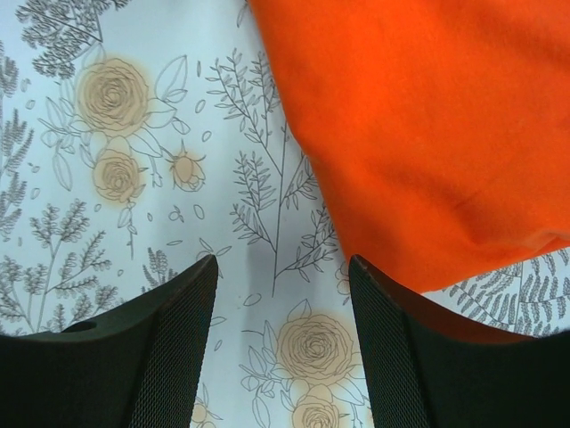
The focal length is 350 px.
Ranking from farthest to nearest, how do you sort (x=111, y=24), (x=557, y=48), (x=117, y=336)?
(x=111, y=24) > (x=557, y=48) > (x=117, y=336)

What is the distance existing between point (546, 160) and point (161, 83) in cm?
18.6

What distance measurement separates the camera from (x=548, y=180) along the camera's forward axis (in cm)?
15.0

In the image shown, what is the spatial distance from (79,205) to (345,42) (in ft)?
0.523

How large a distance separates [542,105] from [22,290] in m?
0.281

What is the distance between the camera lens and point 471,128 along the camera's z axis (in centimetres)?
15.4

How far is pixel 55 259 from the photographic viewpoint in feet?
0.636

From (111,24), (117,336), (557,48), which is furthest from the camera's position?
(111,24)

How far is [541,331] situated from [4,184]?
298mm

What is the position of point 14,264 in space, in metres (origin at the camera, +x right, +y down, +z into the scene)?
(-0.153, 0.026, 0.196)

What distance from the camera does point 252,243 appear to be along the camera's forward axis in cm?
18.5

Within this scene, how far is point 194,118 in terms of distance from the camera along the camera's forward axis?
0.181m

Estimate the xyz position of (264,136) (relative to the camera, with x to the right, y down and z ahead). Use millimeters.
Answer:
(-11, -41, 179)

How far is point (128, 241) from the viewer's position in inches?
7.46

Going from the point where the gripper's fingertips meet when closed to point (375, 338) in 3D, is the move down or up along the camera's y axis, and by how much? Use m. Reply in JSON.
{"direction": "down", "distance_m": 0.017}

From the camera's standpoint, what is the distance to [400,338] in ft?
0.270

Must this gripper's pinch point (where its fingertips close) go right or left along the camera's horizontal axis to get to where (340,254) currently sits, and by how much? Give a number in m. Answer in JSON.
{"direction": "right", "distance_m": 0.030}

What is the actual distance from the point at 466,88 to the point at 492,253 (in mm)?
76

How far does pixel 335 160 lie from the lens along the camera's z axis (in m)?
0.157

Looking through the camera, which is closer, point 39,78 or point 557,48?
point 557,48

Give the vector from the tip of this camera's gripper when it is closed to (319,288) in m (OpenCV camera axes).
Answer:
(0.019, 0.018, 0.035)

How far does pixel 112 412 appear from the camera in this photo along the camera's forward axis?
2.57 inches

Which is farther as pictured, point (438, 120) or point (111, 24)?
point (111, 24)

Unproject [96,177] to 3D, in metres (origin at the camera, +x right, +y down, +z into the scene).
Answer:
(-0.102, -0.022, 0.187)

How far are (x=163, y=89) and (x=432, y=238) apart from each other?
153 mm

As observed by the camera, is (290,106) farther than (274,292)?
No

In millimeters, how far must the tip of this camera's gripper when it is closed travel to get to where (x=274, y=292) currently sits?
43
